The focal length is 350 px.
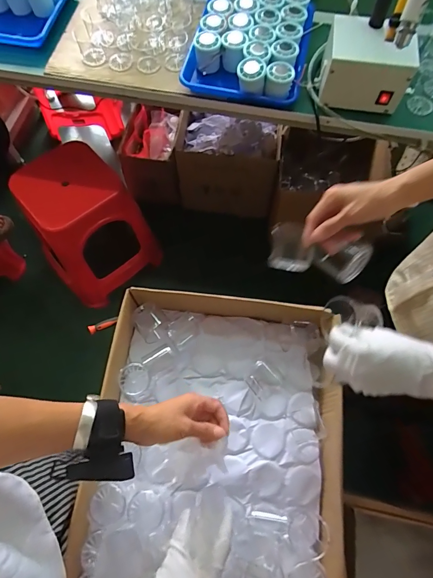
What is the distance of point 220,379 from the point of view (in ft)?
2.115

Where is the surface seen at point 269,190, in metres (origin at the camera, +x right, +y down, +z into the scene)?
(0.207, -0.384, 1.371)

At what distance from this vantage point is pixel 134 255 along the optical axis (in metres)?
1.278

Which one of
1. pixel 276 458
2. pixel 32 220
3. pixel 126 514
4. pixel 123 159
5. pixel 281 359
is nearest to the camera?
pixel 126 514

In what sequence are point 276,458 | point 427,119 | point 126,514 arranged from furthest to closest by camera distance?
point 427,119 → point 276,458 → point 126,514

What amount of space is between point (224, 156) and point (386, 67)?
25.19 inches

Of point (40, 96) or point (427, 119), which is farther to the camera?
point (40, 96)

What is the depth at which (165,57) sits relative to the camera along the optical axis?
2.576ft

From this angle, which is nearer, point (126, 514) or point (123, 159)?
point (126, 514)

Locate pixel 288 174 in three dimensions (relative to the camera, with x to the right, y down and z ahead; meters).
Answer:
(0.288, -0.458, 1.404)

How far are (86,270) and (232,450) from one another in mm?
814

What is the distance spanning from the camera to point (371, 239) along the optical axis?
1.363 meters

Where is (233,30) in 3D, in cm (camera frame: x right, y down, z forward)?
(3.6, -54.3, 73.9)

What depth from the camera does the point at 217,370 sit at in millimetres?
649

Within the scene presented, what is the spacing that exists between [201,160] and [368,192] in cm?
91.6

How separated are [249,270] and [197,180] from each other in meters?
0.497

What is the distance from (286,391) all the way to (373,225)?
97.6 cm

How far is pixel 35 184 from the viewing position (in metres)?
1.045

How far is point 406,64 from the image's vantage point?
25.51 inches

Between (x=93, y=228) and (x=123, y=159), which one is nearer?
(x=93, y=228)

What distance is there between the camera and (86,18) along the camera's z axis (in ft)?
2.500

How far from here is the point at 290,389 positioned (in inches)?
25.10

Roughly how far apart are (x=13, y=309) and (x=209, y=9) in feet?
3.991
